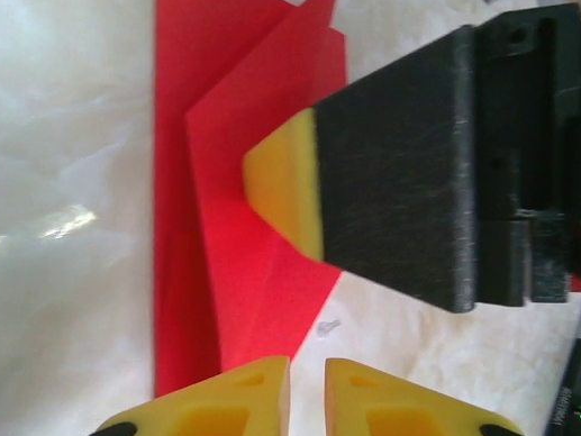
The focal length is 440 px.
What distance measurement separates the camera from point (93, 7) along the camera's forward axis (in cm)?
12.3

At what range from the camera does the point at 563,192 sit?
7.8 centimetres

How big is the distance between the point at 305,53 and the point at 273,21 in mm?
17

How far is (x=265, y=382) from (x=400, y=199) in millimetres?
42

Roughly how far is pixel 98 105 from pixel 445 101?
0.09m

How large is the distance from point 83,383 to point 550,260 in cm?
11.3

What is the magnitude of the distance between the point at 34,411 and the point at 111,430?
0.184 feet

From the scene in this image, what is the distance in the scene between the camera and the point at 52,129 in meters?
0.11

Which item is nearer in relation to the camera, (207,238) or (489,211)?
(489,211)

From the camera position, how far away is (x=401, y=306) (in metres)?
0.21

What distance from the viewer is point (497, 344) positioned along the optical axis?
29.2 centimetres

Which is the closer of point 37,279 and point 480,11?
point 37,279

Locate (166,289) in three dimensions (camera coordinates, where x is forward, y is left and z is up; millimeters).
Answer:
(130, 36, -21)

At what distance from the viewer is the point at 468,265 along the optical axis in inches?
3.29

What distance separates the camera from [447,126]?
79mm

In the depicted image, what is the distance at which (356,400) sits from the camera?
7.1 centimetres

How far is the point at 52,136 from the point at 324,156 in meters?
0.07

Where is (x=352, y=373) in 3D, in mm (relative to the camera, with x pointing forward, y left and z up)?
(81, -11, -29)

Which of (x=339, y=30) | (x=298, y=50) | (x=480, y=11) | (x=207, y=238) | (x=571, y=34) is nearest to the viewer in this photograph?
(x=571, y=34)

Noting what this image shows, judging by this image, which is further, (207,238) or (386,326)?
(386,326)

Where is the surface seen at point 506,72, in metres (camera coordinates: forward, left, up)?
(0.079, -0.040, 0.027)

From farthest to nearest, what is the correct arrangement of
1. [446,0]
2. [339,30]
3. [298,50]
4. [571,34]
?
[446,0], [339,30], [298,50], [571,34]

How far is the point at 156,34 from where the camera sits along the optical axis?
0.444ft
